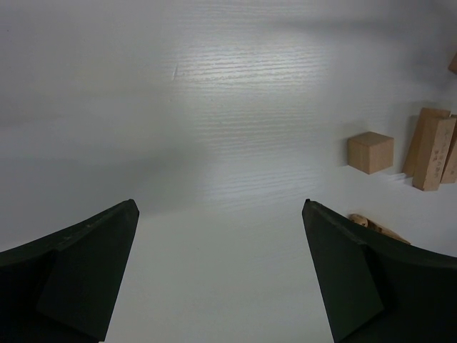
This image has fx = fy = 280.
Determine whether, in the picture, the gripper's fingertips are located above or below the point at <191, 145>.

below

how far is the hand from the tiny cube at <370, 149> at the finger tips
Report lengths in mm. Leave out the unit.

177

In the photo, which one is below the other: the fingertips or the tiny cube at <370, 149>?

the fingertips

